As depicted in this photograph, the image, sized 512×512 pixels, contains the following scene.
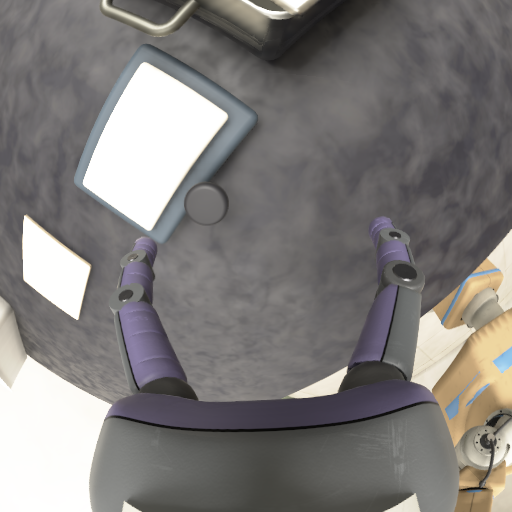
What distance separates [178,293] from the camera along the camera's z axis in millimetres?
293

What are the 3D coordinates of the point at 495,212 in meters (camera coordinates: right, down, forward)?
(0.368, -0.067, 0.218)

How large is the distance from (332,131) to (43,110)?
319 millimetres

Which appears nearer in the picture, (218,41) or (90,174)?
(218,41)

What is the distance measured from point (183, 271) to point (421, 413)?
0.271 m

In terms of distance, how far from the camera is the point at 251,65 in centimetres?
15.2

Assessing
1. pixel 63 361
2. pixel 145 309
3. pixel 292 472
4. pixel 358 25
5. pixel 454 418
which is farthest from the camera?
pixel 63 361

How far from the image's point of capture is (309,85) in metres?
0.162

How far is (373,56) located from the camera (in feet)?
0.455

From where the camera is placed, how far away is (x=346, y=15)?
0.383 feet

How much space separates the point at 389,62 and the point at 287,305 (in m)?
0.310

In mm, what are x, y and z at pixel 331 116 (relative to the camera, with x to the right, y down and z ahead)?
(68, -126, 177)

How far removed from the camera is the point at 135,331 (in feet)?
0.229

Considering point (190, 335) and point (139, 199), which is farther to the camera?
point (190, 335)

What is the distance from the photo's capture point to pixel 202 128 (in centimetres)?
15.8

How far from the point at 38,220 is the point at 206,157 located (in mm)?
273

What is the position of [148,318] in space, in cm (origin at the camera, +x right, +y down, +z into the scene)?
(-4.0, 2.3, 7.8)

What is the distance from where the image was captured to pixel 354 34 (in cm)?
12.8

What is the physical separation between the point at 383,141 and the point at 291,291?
205mm

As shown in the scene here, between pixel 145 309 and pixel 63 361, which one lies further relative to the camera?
pixel 63 361

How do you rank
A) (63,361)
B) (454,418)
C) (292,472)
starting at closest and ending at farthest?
1. (292,472)
2. (454,418)
3. (63,361)

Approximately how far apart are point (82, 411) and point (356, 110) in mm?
1798

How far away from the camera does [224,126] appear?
0.165m
